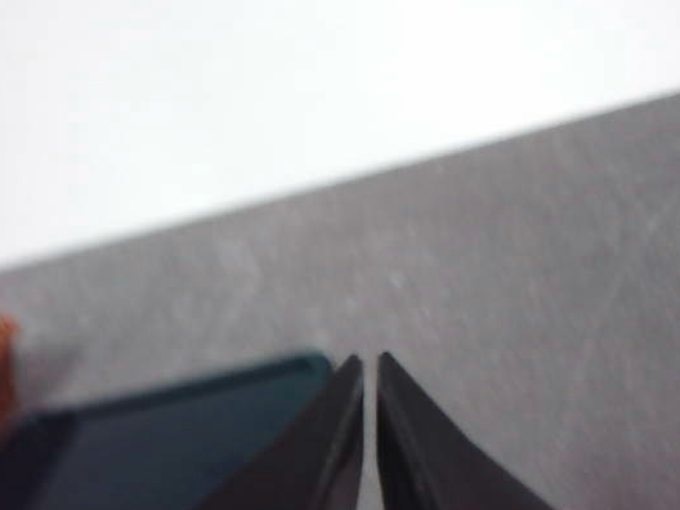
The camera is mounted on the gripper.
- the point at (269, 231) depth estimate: 676 mm.
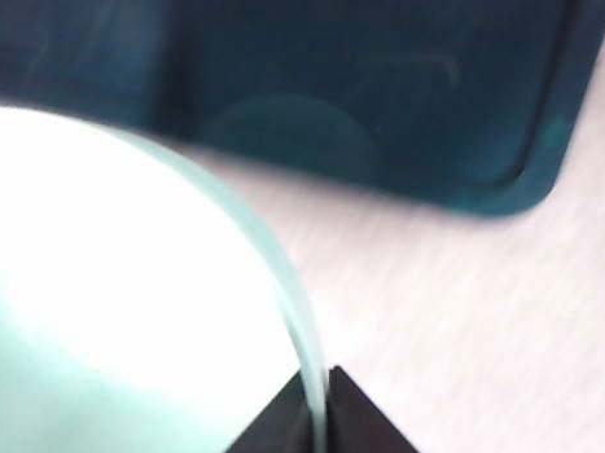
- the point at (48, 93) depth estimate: 227 mm.
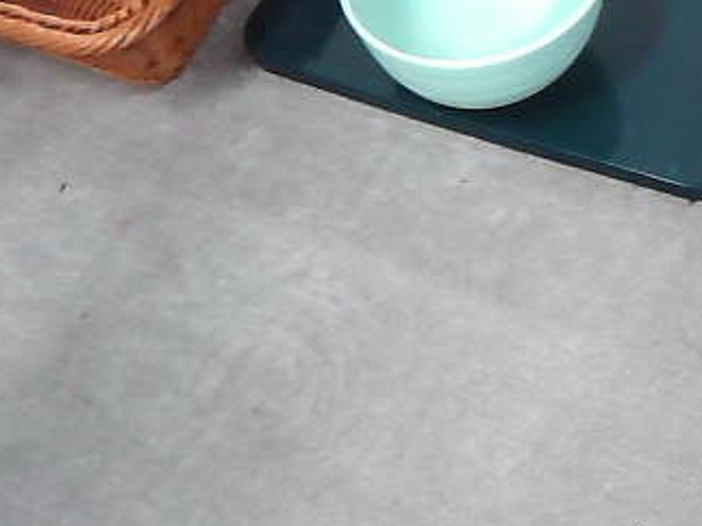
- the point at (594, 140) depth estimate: 439 mm.
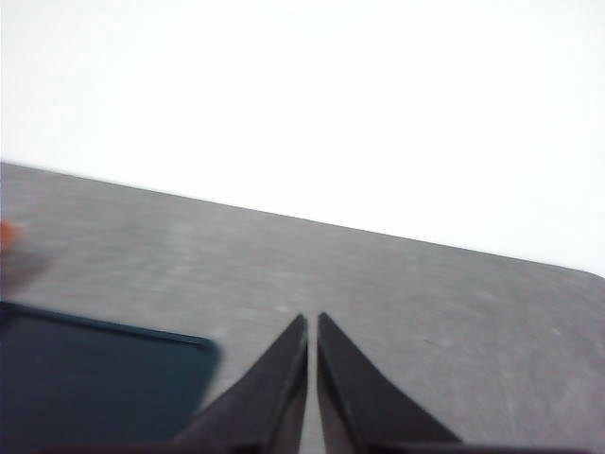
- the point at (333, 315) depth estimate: 551 mm.
